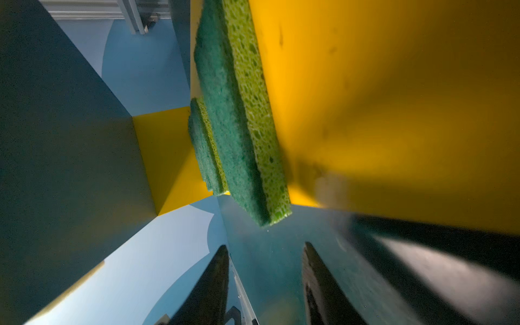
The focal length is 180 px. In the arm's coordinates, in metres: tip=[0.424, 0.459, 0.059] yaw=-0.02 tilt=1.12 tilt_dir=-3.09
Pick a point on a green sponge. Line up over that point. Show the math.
Green sponge: at (201, 136)
Spot straight below the gripper: (315, 223)
Gap right in the picture ≈ -0.166 m
Gap up in the picture ≈ -0.011 m, ignoring height (the point only appears above the landing spot because of the viewpoint)
Picture right, in the arm's axes = (cos(yaw), sin(yaw)) = (cos(-0.02), sin(-0.02)) = (1.000, -0.020)
Picture up, in the arm's axes = (-sin(yaw), cos(yaw)) = (0.020, 1.000)
Move = gap right × picture right + gap up × picture up = -0.166 × (1.000, -0.020) + (-0.011) × (0.020, 1.000) = (-0.166, -0.008) m
New position = tip + move = (0.424, 0.459) + (-0.166, -0.008) = (0.258, 0.451) m
Length of the move = √((-0.166)² + (-0.008)²) = 0.166 m
Lined up already (within 0.02 m)? 0.166 ≥ 0.02, so no
